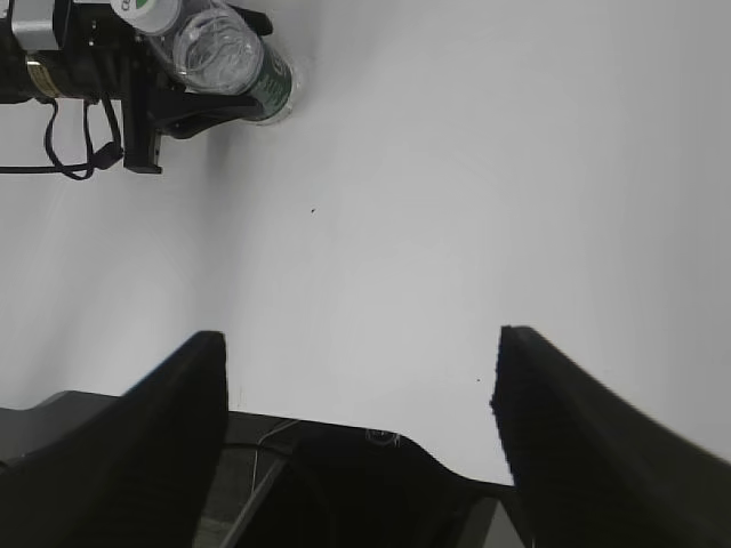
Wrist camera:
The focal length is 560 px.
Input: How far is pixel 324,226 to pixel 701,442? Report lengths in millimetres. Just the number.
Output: 296
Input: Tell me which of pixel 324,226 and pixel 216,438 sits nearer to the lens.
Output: pixel 216,438
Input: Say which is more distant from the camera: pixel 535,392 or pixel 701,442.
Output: pixel 701,442
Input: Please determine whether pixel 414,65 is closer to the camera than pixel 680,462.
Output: no
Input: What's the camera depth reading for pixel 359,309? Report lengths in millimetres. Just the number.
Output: 434
